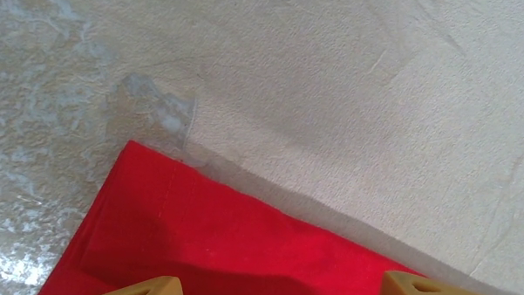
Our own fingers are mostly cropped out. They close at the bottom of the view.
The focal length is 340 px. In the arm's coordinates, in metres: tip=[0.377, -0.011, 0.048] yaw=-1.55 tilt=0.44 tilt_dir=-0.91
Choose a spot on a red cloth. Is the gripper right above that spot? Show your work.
Red cloth: pixel (245, 246)
Where the gripper would land: (256, 256)
Offset right in the picture ≈ -0.004 m
Offset up in the picture ≈ 0.004 m
Picture right, in the arm's axes = (cos(yaw), sin(yaw)) = (cos(-1.55), sin(-1.55)) = (0.021, -1.000)
Picture up, in the arm's axes = (-sin(yaw), cos(yaw)) = (1.000, 0.021)
Move = offset right × picture right + offset up × picture up = -0.004 × (0.021, -1.000) + 0.004 × (1.000, 0.021) = (0.004, 0.004) m
New position = tip + move = (0.377, -0.011) + (0.004, 0.004) = (0.381, -0.007) m
Length of the move = √(0.004² + 0.004²) = 0.006 m
Lined up (within 0.02 m)? 0.006 < 0.02, so yes
